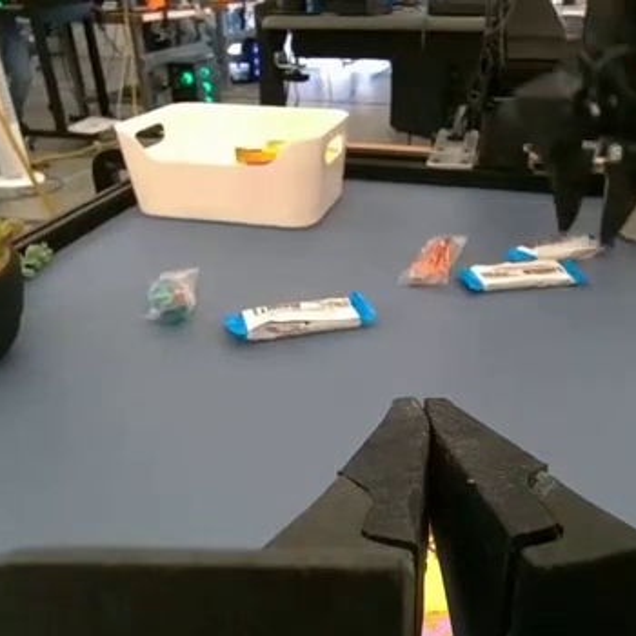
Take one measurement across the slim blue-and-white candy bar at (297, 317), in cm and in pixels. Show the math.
Physical span ≈ 9.2 cm
Edge pixels: (227, 328), (372, 307)
Span in the image = √((372 - 227)² + (328 - 307)²) = 147 px
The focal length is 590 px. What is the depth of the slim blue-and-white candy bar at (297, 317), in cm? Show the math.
Depth = focal length × physical span / span in the image = 590 × 9.2 / 147 = 36.9 cm
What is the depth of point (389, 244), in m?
0.498
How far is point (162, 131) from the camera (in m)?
0.597
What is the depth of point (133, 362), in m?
0.342
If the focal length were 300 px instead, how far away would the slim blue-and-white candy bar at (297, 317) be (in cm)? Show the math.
Depth = focal length × physical span / span in the image = 300 × 9.2 / 147 = 18.8 cm
